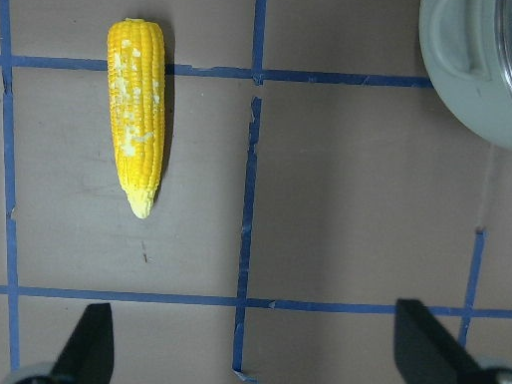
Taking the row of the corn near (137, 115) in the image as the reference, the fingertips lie below it.
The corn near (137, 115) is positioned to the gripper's left.
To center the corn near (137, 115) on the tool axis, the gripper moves 8.0 centimeters to the left and 5.7 centimeters up.
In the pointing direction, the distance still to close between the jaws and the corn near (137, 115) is 24.7 centimeters.
